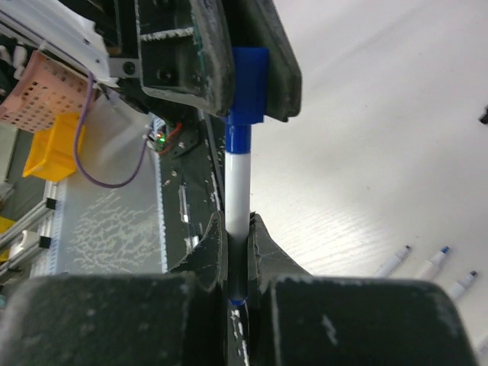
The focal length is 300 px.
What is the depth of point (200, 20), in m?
0.09
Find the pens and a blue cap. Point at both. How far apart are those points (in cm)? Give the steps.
Pens: at (236, 183), depth: about 10.3 cm
Blue cap: at (248, 84), depth: about 8.6 cm
Offset across the image: about 2.9 cm
Depth offset = 10.3 - 8.6 = 1.7 cm
Straight-line distance = sqrt(offset across the image^2 + depth offset^2) = sqrt(2.9^2 + 1.7^2) = 3.4 cm
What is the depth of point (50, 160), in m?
0.72
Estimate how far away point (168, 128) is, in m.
0.57
